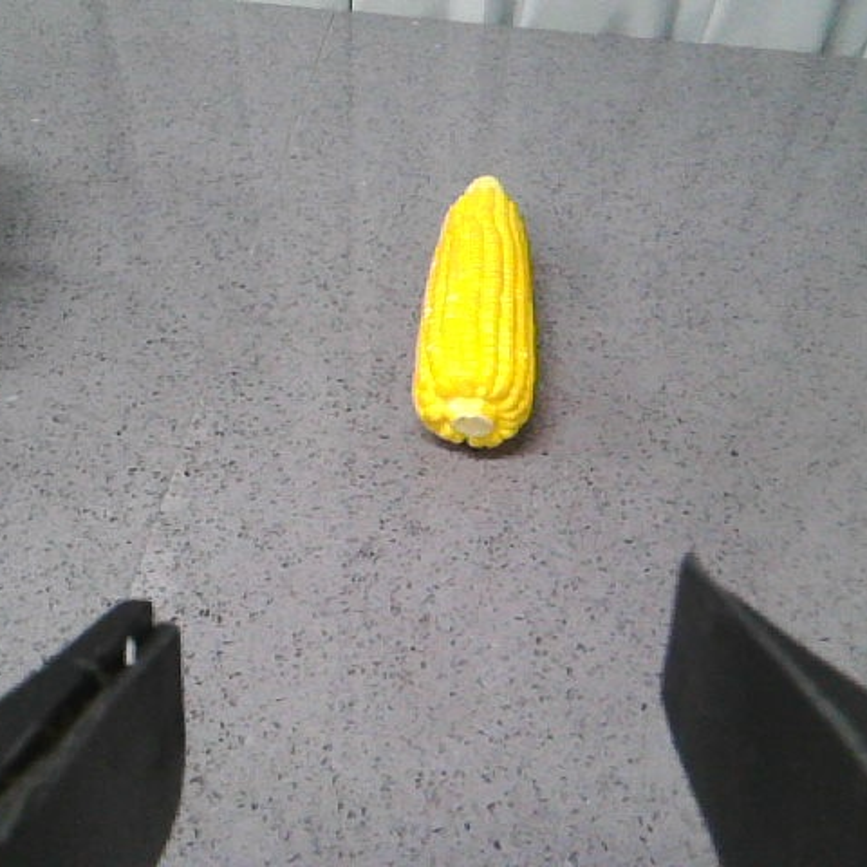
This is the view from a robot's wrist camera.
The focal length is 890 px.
[INFO] side offset from the gripper to the corn (m): 0.026 right
[INFO] approach-axis distance from the gripper tips to the corn (m): 0.262
